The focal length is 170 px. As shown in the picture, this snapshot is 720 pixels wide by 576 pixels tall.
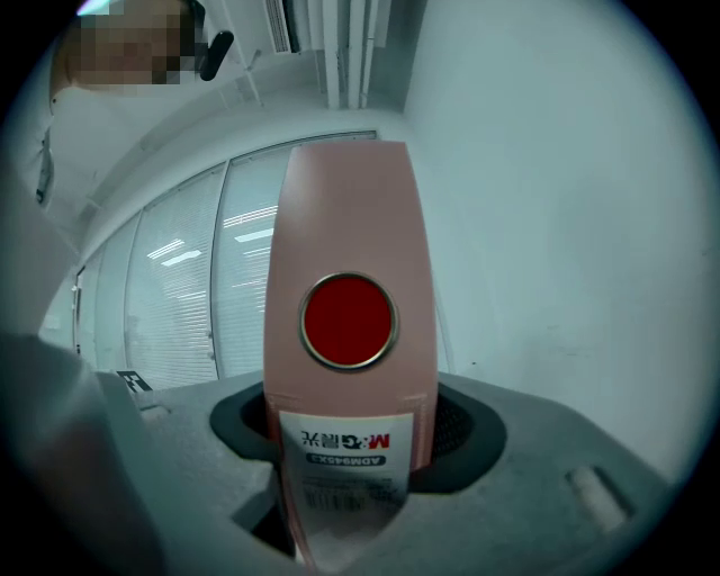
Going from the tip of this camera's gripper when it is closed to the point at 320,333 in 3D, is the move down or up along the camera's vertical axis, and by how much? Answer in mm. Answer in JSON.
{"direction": "up", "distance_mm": 33}

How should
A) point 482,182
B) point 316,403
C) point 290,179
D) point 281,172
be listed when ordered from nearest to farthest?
1. point 316,403
2. point 290,179
3. point 482,182
4. point 281,172

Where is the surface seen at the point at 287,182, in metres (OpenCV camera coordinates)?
(-0.036, -0.053, 0.079)

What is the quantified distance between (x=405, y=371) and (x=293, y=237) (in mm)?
73

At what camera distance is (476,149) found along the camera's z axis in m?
0.517

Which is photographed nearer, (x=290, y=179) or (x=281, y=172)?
(x=290, y=179)

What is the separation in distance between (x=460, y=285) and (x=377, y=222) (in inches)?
31.39

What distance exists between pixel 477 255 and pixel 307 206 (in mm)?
864

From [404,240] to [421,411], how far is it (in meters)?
0.074

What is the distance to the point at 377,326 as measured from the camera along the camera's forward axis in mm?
63

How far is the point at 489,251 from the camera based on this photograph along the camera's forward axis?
612 millimetres

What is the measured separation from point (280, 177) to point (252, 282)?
26.24 inches

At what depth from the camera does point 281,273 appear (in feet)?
0.223

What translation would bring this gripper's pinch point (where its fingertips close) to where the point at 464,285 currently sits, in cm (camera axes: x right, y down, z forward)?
(51.6, -3.9, 60.2)

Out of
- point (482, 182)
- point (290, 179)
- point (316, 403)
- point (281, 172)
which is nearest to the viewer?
point (316, 403)

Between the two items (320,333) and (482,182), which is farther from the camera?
(482,182)

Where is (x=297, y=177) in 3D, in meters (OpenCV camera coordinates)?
(-0.030, -0.056, 0.079)

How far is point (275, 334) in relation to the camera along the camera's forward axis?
0.210ft

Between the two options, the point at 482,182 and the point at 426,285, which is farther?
the point at 482,182

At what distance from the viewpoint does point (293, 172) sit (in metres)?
0.080

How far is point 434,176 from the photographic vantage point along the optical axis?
0.855 m

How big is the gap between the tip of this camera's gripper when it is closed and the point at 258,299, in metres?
0.773

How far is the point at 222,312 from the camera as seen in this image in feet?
2.356

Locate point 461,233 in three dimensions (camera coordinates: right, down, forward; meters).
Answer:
(0.547, -0.249, 0.763)

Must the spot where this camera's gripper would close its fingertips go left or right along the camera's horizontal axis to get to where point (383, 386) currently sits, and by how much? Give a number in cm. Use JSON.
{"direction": "right", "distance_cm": 1.8}

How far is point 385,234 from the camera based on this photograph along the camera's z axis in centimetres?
7.3

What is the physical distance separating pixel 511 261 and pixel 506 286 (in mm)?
105
